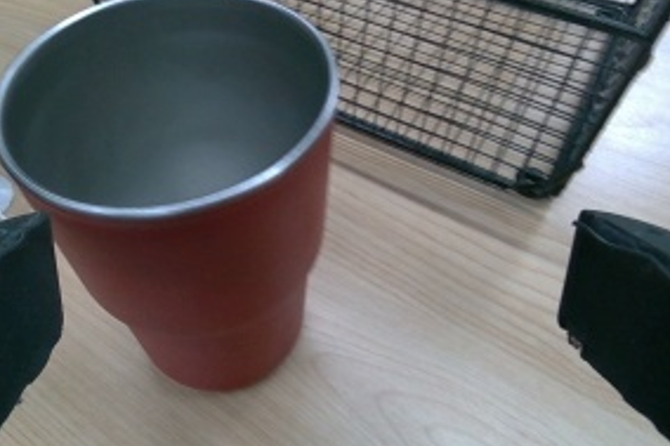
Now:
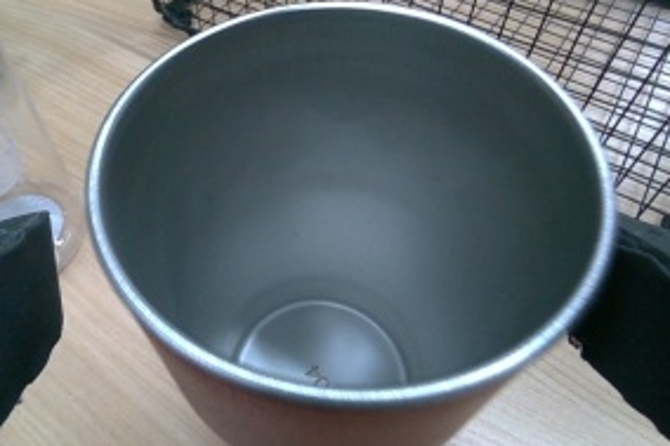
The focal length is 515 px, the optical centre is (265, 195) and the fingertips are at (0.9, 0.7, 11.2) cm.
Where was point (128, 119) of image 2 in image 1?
[20, 81]
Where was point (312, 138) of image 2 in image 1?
[185, 98]
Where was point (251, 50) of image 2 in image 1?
[118, 27]
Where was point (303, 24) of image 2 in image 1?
[158, 6]
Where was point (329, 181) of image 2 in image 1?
[200, 130]
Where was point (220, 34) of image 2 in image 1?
[97, 13]
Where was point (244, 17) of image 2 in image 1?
[112, 2]
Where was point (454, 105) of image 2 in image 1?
[276, 63]
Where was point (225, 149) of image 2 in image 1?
[112, 107]
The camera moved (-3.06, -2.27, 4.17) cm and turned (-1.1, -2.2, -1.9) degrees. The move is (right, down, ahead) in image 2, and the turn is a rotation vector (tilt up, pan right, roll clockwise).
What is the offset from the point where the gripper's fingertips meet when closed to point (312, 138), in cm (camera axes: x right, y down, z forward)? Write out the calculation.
In image 1: (185, 98)
Lens distortion: small
Corrected for the turn = (185, 98) rotated by (1.1, 2.2, 1.9) degrees = (208, 86)
Shift in x = 208 - 312 = -104 px
Pixels from centre = 208 - 265 = -57 px
Depth = (focal length · move right - pixels from centre · move ahead) / shift = (515 · (-3.06) - (-57) · 4.17) / (-104) = (-1575.9 - (-237.69)) / (-104) = -1338.21 / (-104) = 12.9 cm
Right of the camera = (x - centre x) · depth / focal length = (312 - 265) · 12.9 / 515 = 1.2 cm
Down from the camera = (y - centre y) · depth / focal length = (138 - 195) · 12.9 / 515 = -1.4 cm
From the fingertips = (right, down, depth) - fingertips = (1.2, -1.4, 12.9) - (0.9, 0.7, 11.2) = (0.3, -2.1, 1.7) cm
Between the fingers? no
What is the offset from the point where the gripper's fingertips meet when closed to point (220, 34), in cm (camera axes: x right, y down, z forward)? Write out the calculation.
In image 1: (97, 13)
Lens distortion: small
Corrected for the turn = (97, 13) rotated by (1.1, 2.2, 1.9) degrees = (124, -1)
Shift in x = 124 - 220 = -96 px
Pixels from centre = 124 - 265 = -141 px
Depth = (focal length · move right - pixels from centre · move ahead) / shift = (515 · (-3.06) - (-141) · 4.17) / (-96) = (-1575.9 - (-587.97)) / (-96) = -987.93 / (-96) = 10.3 cm
Right of the camera = (x - centre x) · depth / focal length = (220 - 265) · 10.3 / 515 = -0.9 cm
Down from the camera = (y - centre y) · depth / focal length = (34 - 195) · 10.3 / 515 = -3.2 cm
From the fingertips = (right, down, depth) - fingertips = (-0.9, -3.2, 10.3) - (0.9, 0.7, 11.2) = (-1.8, -3.9, -0.9) cm
Between the fingers? no
